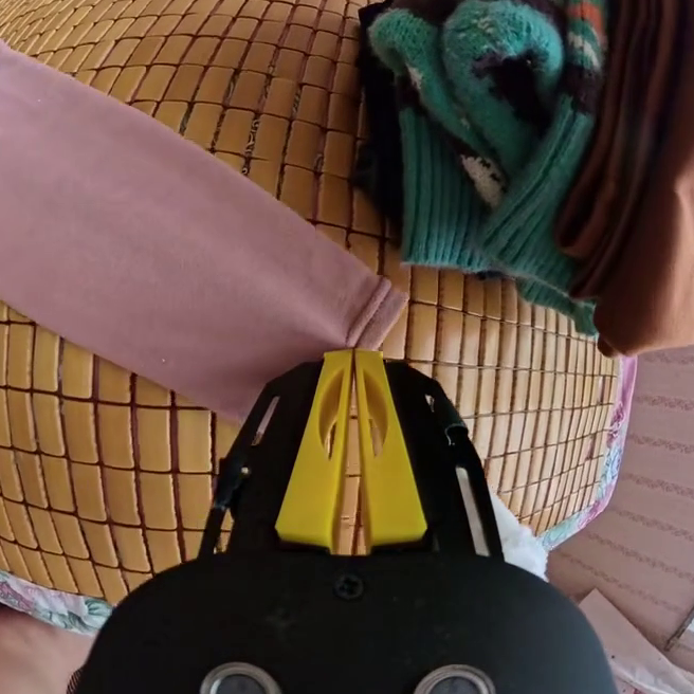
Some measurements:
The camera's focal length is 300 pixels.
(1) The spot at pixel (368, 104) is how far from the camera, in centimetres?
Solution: 17.6 centimetres
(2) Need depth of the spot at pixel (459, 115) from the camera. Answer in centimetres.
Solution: 11.5 centimetres
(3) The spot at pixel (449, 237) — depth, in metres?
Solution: 0.158 metres
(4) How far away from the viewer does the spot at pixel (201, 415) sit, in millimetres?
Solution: 154 millimetres
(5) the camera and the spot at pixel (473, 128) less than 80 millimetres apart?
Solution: no
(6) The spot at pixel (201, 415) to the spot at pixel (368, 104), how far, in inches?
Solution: 9.5 inches
